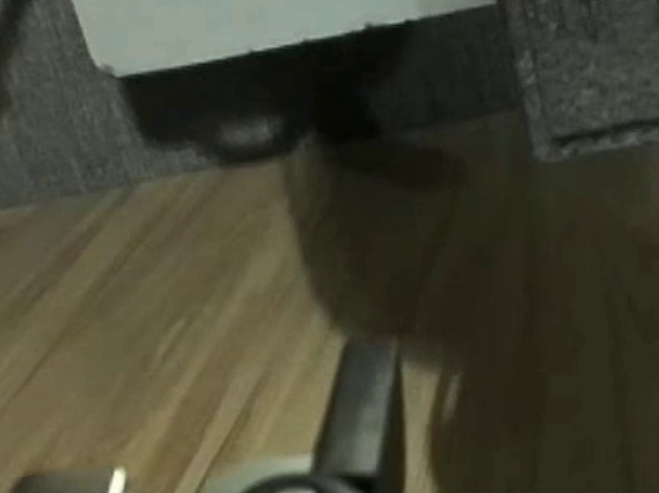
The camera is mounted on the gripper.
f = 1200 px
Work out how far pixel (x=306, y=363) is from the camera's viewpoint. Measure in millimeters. 785 mm
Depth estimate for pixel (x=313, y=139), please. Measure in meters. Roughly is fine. 1.28 m
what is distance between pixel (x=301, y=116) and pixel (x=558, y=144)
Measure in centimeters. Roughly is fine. 95 cm
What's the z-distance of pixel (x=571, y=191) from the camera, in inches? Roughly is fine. 38 in
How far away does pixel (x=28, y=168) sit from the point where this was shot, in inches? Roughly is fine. 53 in
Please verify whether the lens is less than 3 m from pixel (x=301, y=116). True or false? true
